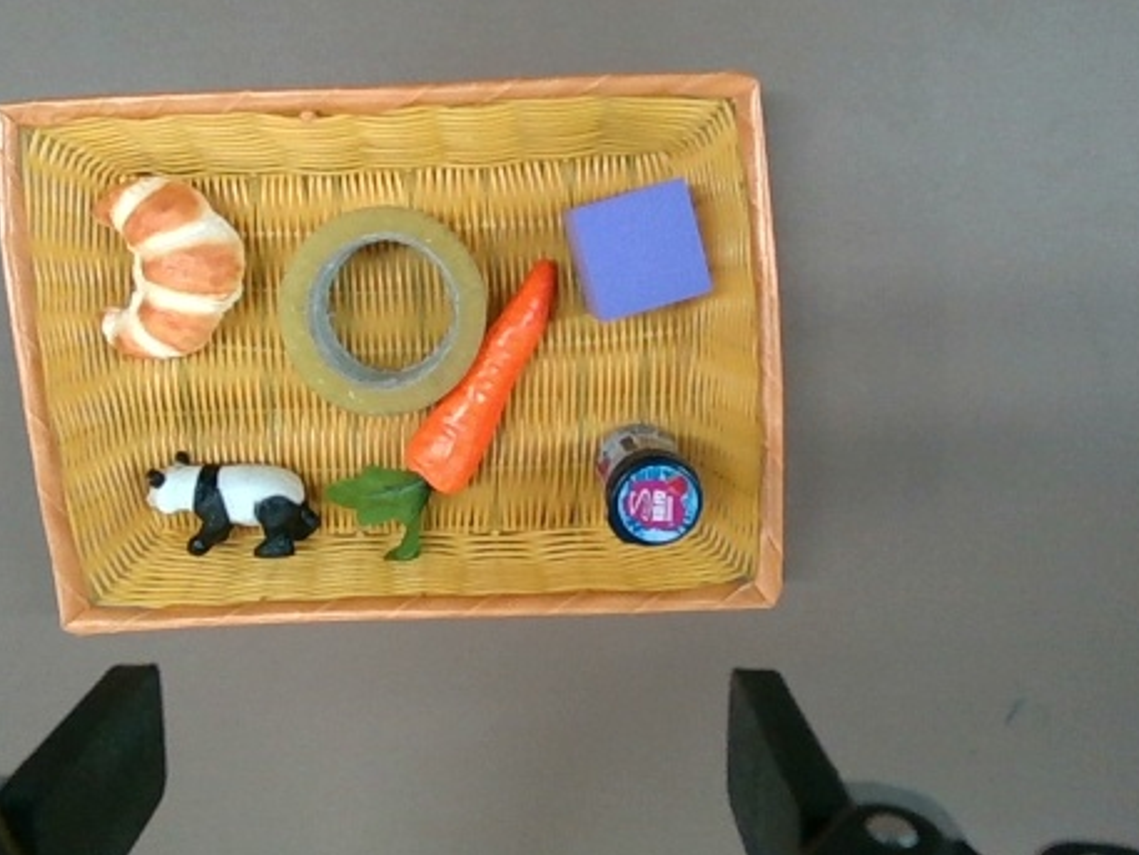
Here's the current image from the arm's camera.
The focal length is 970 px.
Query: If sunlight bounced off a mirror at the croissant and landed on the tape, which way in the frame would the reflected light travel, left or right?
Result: Right.
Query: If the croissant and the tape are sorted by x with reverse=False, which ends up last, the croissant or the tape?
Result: The tape.
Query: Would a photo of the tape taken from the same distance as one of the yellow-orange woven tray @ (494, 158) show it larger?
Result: No.
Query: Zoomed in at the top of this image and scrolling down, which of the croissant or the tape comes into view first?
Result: The croissant.
